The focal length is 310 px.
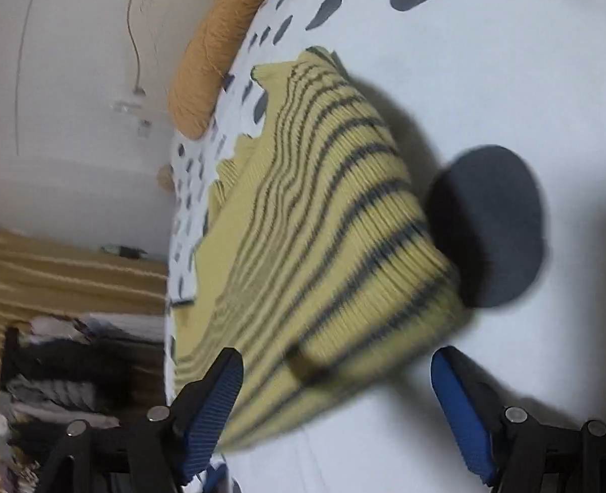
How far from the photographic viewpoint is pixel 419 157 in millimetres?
123

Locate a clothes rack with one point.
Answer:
(62, 377)

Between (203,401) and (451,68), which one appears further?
(451,68)

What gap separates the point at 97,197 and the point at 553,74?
2.434 meters

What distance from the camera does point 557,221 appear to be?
6.7 centimetres

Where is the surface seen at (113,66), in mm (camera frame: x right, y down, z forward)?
(-1123, -1057, 1327)

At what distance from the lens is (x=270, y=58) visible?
422mm

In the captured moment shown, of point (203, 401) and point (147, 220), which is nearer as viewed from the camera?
point (203, 401)

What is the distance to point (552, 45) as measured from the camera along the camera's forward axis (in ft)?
0.215

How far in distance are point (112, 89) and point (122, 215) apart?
0.954 m

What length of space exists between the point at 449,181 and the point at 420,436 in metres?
0.099

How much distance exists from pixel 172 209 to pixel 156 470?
2.364 meters

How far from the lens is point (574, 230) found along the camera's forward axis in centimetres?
6.2

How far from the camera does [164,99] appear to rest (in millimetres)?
1611

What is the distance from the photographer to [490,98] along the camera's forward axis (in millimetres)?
92

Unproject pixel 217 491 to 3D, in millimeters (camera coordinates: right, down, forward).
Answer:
(-135, 344, 329)

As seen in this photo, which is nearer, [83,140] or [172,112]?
[172,112]

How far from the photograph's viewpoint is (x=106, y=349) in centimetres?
129.3

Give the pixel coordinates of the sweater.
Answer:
(329, 241)
